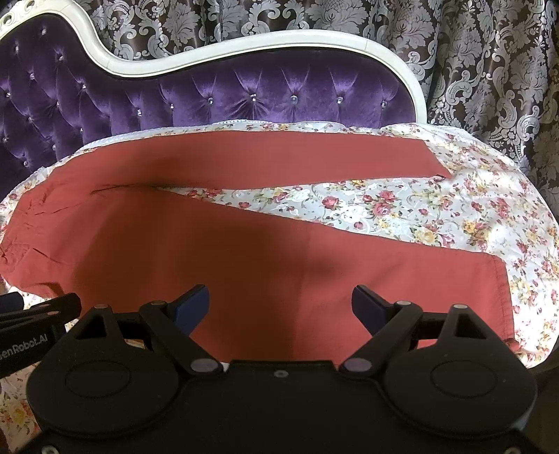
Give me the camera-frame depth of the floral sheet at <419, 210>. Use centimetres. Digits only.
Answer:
34.0
